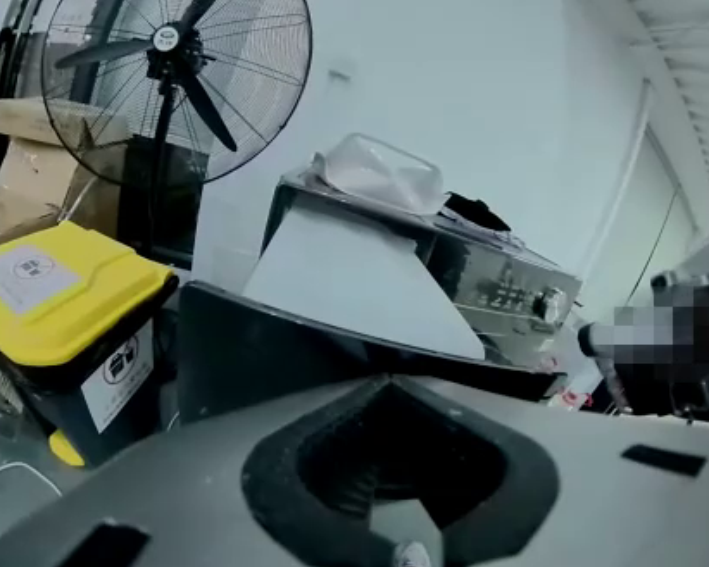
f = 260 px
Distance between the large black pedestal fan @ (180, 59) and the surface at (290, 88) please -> 0.314 metres
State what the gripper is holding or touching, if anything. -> The gripper does not appear to be holding anything.
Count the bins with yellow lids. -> There is one bin with a yellow lid.
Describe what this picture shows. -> A wide-angle view of an indoor workspace shows a black fan, a dark bin with a yellow lid, cardboard boxes, and a metallic box-like appliance with a clear plastic container on top, behind a grey surface with a dark opening.
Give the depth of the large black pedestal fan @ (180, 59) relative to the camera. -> 0.465 metres
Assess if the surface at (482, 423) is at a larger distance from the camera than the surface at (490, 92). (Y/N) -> N
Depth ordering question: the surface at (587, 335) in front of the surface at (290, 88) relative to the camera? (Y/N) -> Y
